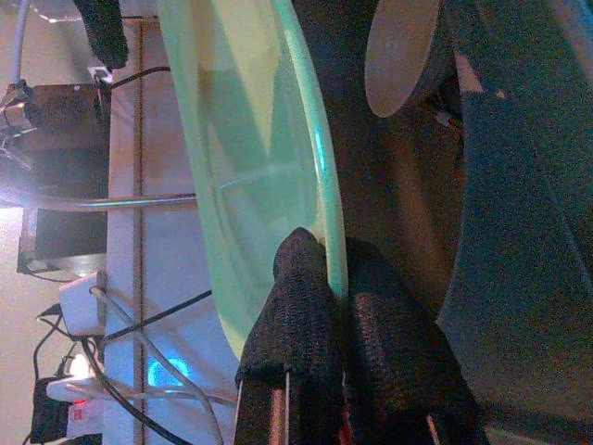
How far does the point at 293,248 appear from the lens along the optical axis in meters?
0.083

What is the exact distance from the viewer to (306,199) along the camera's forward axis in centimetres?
14.2

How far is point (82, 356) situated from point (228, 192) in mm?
429

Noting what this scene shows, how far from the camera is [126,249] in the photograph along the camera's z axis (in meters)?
0.508

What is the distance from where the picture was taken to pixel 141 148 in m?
0.565

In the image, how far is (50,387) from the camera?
1.511ft

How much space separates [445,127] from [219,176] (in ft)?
1.007

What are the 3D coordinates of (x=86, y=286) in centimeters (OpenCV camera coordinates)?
(-26.5, 7.8, 46.2)

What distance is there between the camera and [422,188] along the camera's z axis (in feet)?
1.470

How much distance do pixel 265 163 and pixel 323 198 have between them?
0.328 ft

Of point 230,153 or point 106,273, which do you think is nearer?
point 230,153

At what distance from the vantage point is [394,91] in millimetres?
416

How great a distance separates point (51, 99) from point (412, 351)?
2.327 ft

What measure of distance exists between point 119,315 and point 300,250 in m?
0.453

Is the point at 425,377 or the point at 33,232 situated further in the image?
the point at 33,232

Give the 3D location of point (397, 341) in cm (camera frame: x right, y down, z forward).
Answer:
(1.6, 2.0, 6.2)

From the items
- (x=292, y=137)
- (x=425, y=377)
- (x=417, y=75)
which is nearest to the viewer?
(x=425, y=377)

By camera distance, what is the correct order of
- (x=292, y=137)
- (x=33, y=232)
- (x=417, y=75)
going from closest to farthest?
(x=292, y=137), (x=417, y=75), (x=33, y=232)

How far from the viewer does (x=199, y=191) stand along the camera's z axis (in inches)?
9.02

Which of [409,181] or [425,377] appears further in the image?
[409,181]

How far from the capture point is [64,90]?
60.5 centimetres

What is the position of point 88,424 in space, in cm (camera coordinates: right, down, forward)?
(-27.7, 26.1, 48.6)

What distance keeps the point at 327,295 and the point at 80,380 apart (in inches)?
20.16
